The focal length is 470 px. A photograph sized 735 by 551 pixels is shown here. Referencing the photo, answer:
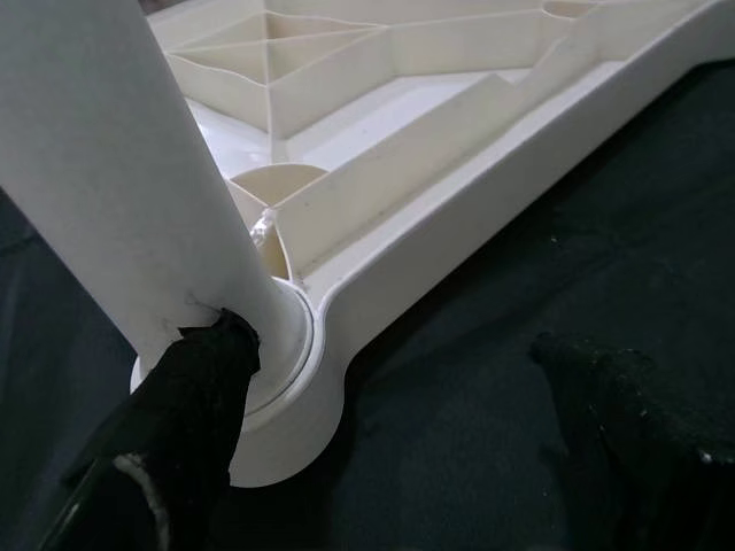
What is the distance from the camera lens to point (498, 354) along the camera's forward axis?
5.72 inches

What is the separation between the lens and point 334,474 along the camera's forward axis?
5.03 inches

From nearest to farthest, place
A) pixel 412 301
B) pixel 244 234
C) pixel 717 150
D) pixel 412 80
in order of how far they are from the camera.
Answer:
pixel 244 234 → pixel 412 301 → pixel 717 150 → pixel 412 80

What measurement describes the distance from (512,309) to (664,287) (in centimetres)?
4.9

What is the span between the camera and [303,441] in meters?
0.12

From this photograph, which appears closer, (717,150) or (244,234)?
(244,234)

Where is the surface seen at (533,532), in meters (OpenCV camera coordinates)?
(0.038, 0.061, 0.109)

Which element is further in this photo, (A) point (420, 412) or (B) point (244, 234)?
(A) point (420, 412)

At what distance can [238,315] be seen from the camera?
93 millimetres

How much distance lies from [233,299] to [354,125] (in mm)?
159

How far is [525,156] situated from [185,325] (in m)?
0.12

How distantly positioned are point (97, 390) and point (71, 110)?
137 mm

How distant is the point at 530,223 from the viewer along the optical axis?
17.9 centimetres

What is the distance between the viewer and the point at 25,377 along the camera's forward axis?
0.609 ft

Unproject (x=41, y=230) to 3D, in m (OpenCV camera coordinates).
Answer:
(-0.055, -0.008, 0.077)

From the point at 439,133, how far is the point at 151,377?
0.13m

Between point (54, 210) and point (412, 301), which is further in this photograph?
point (412, 301)

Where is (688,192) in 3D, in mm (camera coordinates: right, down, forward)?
(124, -33, 181)

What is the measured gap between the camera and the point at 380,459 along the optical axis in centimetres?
13.0

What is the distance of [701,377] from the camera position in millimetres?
127

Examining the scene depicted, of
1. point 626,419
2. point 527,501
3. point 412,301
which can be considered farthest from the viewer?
point 412,301

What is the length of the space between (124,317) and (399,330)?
0.09 m

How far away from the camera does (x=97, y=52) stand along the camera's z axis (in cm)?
6.3
